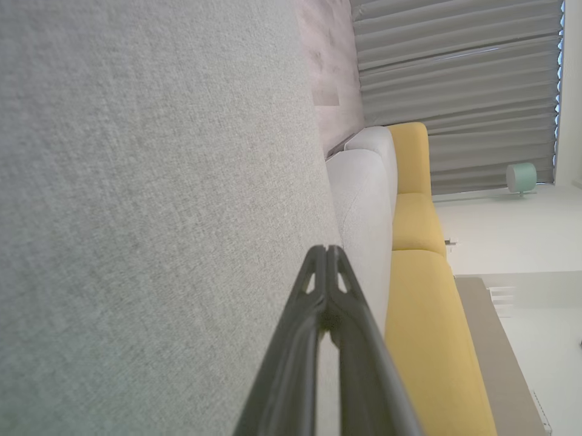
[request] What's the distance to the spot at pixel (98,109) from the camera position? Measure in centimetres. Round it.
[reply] The spot at pixel (98,109) sits about 12 centimetres away.
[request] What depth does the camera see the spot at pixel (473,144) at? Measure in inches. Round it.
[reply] 125 inches, roughly.
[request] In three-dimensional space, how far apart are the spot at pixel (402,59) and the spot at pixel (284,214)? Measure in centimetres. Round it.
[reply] About 360 centimetres.
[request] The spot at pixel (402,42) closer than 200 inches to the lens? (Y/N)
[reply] Y
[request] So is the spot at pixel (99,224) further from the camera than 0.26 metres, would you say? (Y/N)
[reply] N
